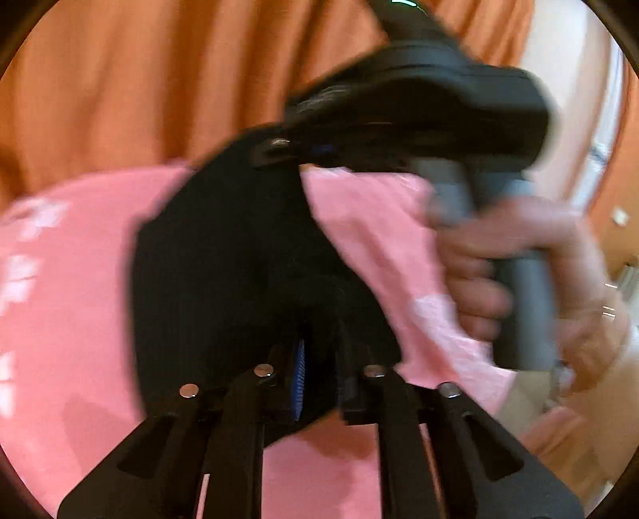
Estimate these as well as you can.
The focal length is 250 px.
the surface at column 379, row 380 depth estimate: 7.2 centimetres
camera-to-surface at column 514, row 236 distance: 8.1 centimetres
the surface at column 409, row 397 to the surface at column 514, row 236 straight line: 8.0 centimetres
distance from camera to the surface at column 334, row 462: 13.3 centimetres
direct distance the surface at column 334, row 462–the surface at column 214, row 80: 49.4 centimetres
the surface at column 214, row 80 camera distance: 28.5 centimetres
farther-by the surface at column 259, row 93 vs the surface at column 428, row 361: 14.1 centimetres
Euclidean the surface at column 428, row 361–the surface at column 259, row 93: 47.6 centimetres
